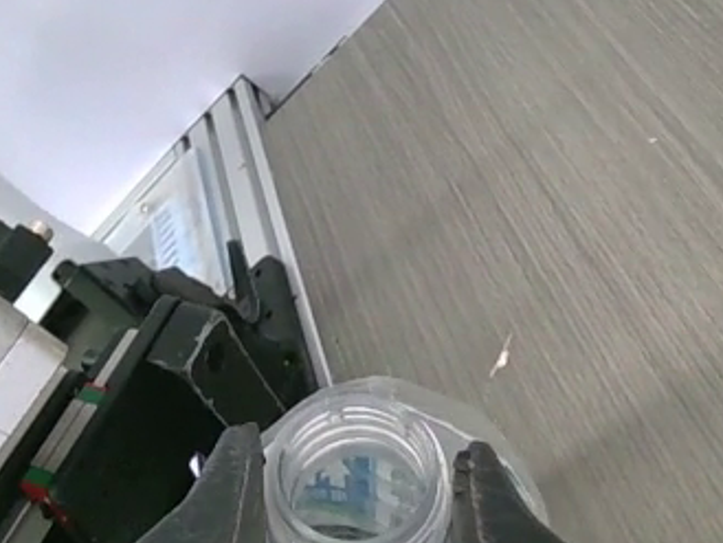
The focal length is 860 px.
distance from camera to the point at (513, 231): 44.7 centimeters.
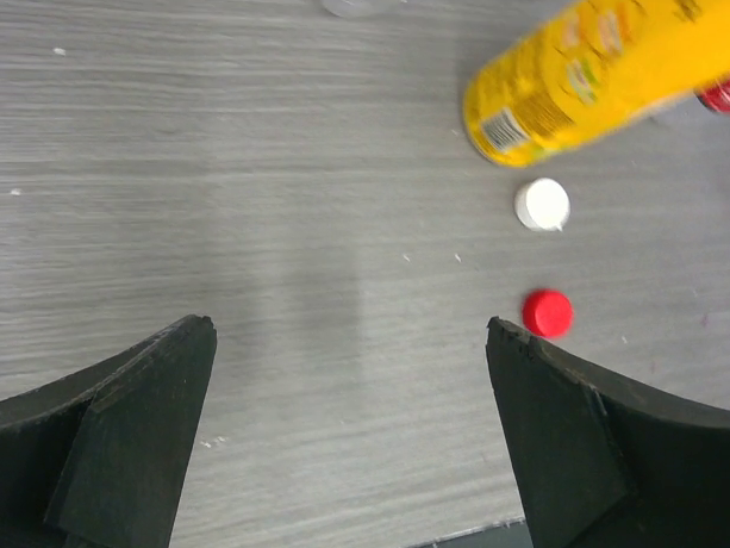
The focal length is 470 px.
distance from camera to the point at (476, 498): 29.2 centimeters.
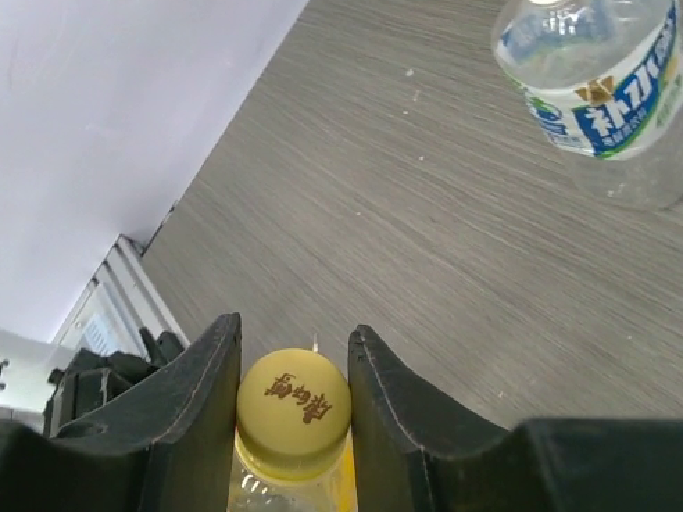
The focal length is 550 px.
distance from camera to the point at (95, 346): 68.0 centimeters.
